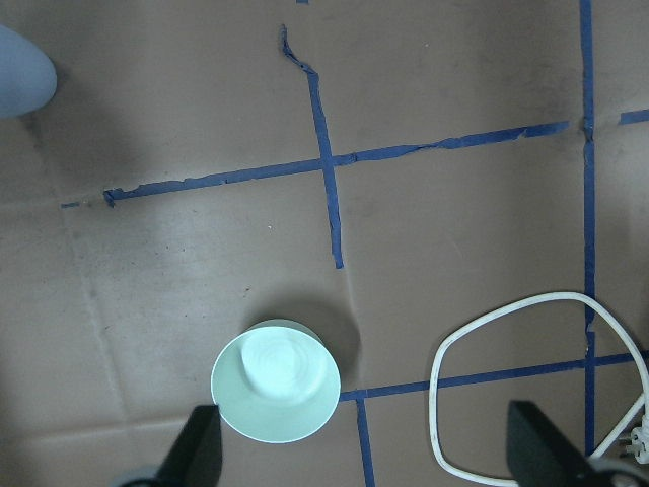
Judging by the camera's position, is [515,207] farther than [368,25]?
Yes

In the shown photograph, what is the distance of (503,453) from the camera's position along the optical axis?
50.1cm

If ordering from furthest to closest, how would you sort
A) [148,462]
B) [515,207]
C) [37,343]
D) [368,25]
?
[148,462] → [37,343] → [515,207] → [368,25]

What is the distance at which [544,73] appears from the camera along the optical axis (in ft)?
1.340

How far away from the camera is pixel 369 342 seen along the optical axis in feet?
1.541

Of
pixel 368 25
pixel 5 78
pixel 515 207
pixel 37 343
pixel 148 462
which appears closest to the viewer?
pixel 5 78

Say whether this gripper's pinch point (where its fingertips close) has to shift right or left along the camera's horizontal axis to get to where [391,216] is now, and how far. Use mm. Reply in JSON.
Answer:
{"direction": "right", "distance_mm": 46}

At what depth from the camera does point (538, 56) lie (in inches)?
15.94

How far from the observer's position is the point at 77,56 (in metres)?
0.403

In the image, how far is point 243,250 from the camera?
1.462ft

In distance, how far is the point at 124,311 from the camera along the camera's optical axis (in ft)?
1.510

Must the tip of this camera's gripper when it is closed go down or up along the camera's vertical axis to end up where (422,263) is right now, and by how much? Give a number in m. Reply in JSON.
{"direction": "up", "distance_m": 0.038}

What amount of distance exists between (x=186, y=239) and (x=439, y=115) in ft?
0.852

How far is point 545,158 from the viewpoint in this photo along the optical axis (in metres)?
0.426

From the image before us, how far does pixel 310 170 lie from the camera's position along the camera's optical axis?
428 mm

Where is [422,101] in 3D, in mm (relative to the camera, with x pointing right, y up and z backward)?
(81, 122, -414)

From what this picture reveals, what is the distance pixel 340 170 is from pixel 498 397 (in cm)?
28.5

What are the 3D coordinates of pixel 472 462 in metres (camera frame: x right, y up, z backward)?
(0.152, -0.239, -0.504)

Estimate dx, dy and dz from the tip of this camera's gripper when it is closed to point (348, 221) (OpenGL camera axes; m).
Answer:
(0.006, 0.077, -0.280)

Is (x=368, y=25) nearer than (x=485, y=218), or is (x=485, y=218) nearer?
(x=368, y=25)

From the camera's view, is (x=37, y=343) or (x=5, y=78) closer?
(x=5, y=78)

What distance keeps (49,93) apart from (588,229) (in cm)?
49.9

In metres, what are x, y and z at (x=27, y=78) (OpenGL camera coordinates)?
(-0.230, 0.123, -0.353)

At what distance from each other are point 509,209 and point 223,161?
0.879ft

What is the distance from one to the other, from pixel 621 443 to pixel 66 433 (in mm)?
592

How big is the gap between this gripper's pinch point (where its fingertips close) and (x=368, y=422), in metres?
0.358

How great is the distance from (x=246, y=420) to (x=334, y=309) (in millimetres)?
135
